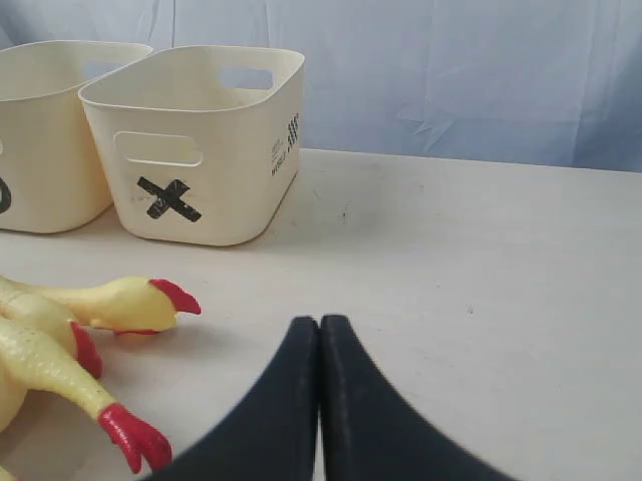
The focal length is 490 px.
(1) Tell me how far it is between the spot at pixel (x=183, y=286) and the spot at pixel (x=44, y=121). Use cm.
Solution: approximately 18.9 cm
(2) Please tell me the depth of the spot at pixel (x=183, y=286) as seen from the camera. Use cm.
Solution: approximately 43.1 cm
(3) depth of the spot at pixel (x=44, y=121)
Use cm.
Solution: approximately 43.7 cm
(4) What's the range from the camera to the spot at pixel (x=449, y=415) in cm?
Solution: approximately 32.0 cm
(5) How far back from the lens is the spot at pixel (x=494, y=461) in cm?
Solution: approximately 29.4 cm
(6) From the camera, how far is the spot at pixel (x=129, y=316) in cm?
Solution: approximately 34.9 cm
